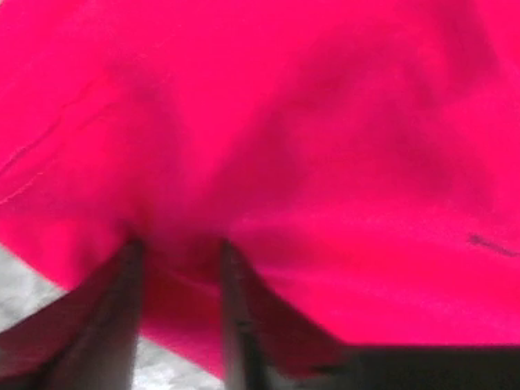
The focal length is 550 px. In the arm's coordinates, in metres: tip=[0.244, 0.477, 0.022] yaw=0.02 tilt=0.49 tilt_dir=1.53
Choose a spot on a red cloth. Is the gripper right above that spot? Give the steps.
Red cloth: pixel (342, 67)
Going straight down, the gripper lands at: (178, 255)
Error right in the picture ≈ 0.038 m
Error up in the picture ≈ 0.052 m
Picture right, in the arm's axes = (cos(yaw), sin(yaw)) = (cos(0.02), sin(0.02)) = (1.000, 0.020)
Picture up, in the arm's axes = (-sin(yaw), cos(yaw)) = (-0.020, 1.000)
Move = error right × picture right + error up × picture up = 0.038 × (1.000, 0.020) + 0.052 × (-0.020, 1.000) = (0.037, 0.053) m
New position = tip + move = (0.244, 0.477) + (0.037, 0.053) = (0.281, 0.530) m
Length of the move = √(0.037² + 0.053²) = 0.065 m
Lined up (within 0.02 m)? 0.065 ≥ 0.02, so no
